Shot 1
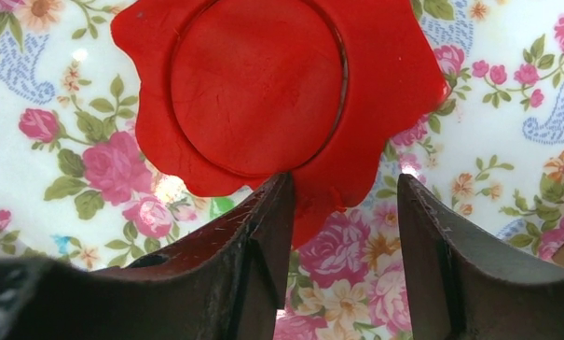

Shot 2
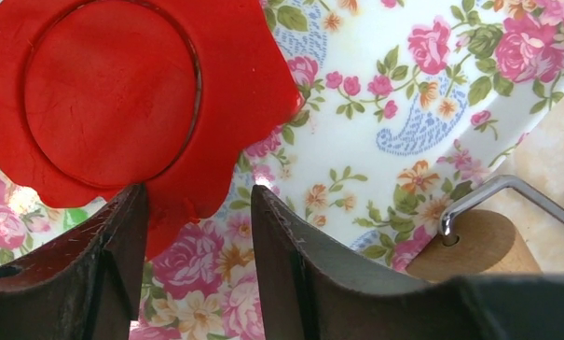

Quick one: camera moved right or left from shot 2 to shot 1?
Left.

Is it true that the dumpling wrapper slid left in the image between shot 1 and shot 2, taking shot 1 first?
Yes.

